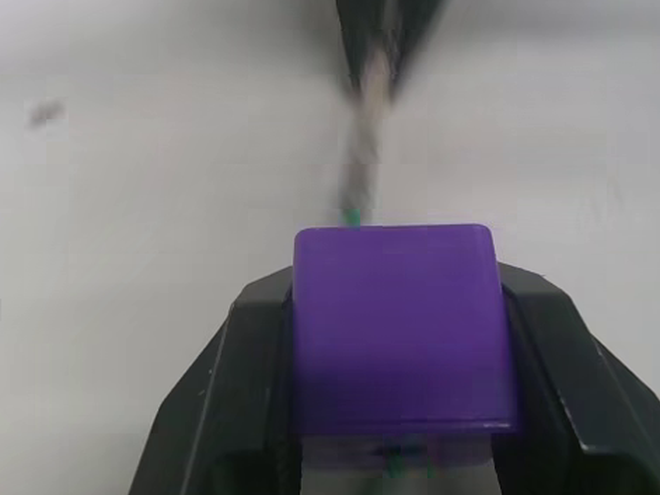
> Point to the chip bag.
I'd need a view that shows the chip bag, and this one doesn't.
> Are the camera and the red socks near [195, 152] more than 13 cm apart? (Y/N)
I don't see the red socks anywhere in the frame.
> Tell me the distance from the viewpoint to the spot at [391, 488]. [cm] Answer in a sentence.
It's 8.4 cm away.
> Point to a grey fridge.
This image doesn't seem to have a grey fridge in it.
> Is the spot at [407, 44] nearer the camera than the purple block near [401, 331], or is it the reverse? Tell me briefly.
Closer: the purple block near [401, 331]
